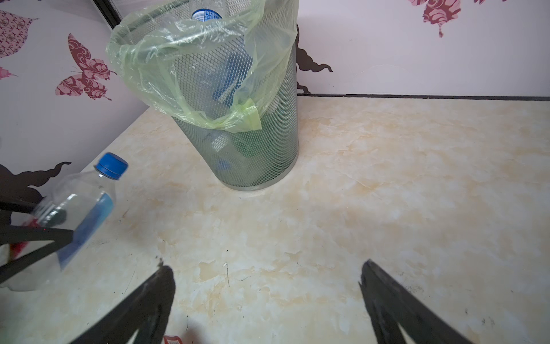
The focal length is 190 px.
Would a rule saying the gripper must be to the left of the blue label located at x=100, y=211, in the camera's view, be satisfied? No.
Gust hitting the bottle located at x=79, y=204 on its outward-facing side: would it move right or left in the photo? Right.
